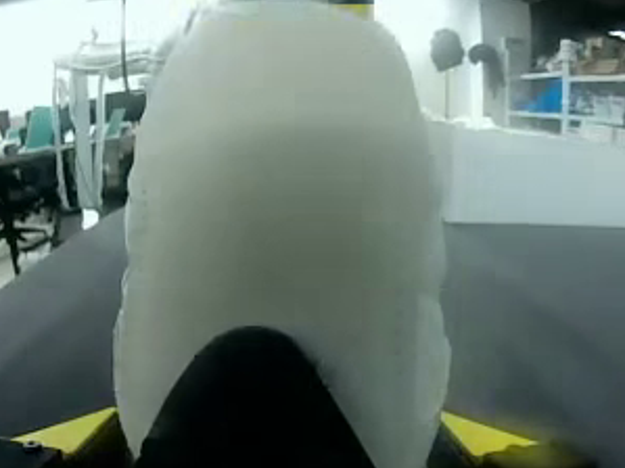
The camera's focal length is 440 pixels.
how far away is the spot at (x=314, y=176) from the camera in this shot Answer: Somewhere near 6 cm.
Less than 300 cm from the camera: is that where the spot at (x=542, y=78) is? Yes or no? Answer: No.
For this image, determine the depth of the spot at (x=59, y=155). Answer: About 193 cm.
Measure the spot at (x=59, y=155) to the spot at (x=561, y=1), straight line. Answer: Around 524 cm, point to point.
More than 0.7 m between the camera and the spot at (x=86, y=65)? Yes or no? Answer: Yes.
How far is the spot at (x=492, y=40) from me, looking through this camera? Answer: The camera is 453 cm from the spot at (x=492, y=40).
